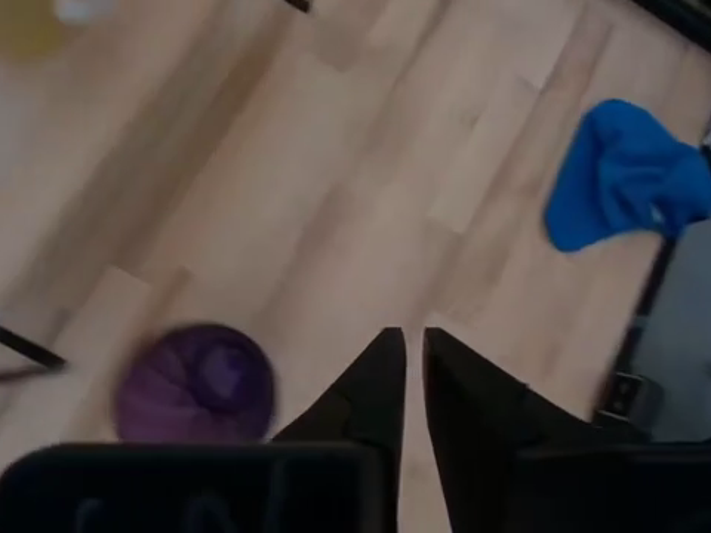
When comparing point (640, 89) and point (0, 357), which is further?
point (640, 89)

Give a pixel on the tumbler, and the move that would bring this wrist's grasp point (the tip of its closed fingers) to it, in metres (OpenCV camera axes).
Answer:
[194, 381], offset (-0.152, 0.079, 0.307)

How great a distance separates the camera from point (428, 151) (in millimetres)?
486

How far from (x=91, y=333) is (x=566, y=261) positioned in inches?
18.08

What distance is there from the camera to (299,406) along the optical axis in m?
0.434

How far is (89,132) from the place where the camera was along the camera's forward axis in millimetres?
289

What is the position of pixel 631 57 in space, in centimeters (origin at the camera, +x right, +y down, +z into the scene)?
(32.2, -24.4, 54.6)

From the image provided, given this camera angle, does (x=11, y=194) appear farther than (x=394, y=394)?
Yes

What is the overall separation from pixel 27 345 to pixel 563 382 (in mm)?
493

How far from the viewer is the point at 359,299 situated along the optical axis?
0.455m

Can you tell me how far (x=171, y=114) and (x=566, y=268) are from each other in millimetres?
419

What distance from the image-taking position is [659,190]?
0.469 m

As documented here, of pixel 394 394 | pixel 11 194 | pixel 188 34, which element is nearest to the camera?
pixel 394 394

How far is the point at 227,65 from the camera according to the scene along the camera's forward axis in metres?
0.462

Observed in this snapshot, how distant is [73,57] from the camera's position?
0.961ft

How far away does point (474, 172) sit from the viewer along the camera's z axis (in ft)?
1.613

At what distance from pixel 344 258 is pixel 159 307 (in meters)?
0.170

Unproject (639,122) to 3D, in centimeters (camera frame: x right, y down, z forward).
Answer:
(29.8, -15.2, 49.3)
